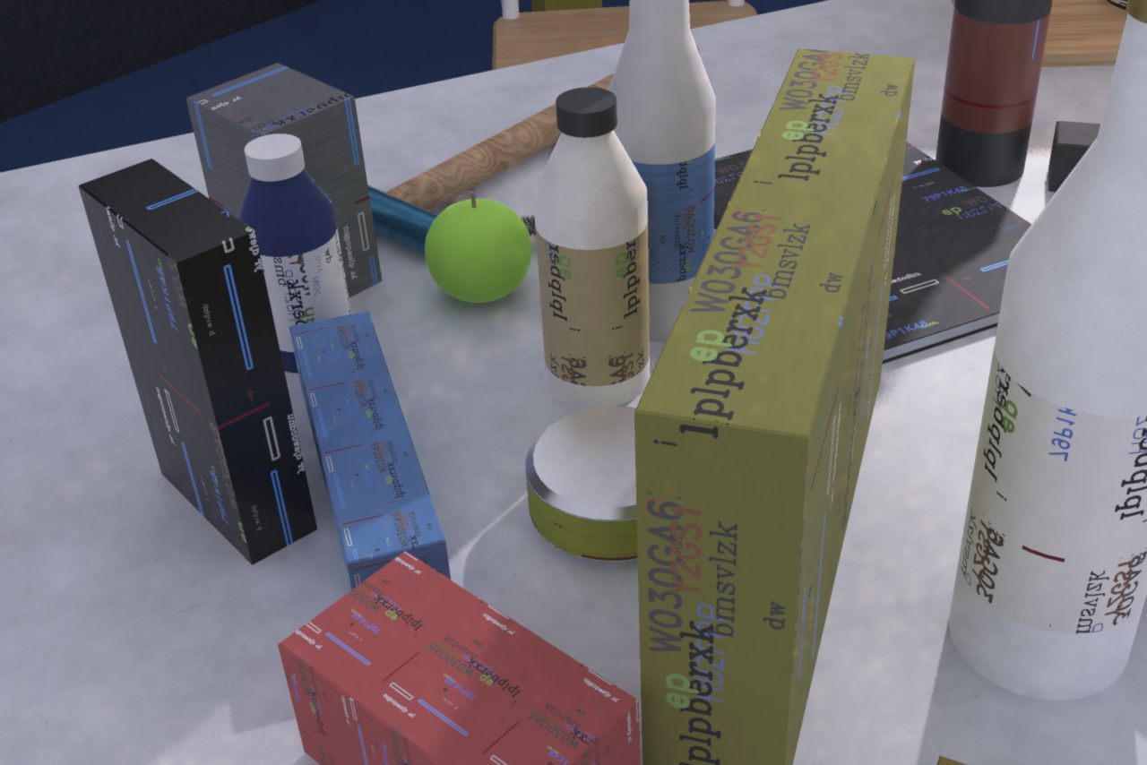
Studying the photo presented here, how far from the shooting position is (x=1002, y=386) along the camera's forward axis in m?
0.516

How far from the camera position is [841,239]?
51.8 centimetres

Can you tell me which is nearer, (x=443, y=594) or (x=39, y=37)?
(x=443, y=594)

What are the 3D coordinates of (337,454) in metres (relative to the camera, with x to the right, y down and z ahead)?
(-0.114, 0.035, 0.665)

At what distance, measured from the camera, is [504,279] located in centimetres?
81.4

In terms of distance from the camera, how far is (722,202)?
2.978ft

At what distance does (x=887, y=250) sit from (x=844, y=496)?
0.408 feet

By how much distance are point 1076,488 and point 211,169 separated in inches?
21.01

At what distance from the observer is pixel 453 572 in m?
0.653

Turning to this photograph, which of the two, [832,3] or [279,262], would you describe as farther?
[832,3]

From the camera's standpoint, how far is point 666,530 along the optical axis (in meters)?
0.465

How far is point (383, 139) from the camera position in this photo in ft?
3.379

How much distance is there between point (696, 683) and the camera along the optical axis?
1.658 feet

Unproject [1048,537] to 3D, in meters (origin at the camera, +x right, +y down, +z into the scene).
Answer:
(0.182, 0.060, 0.527)

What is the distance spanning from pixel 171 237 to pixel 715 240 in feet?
0.753

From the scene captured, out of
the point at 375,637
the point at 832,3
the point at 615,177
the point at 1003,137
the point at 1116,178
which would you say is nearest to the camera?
the point at 1116,178

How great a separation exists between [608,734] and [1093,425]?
20.6cm
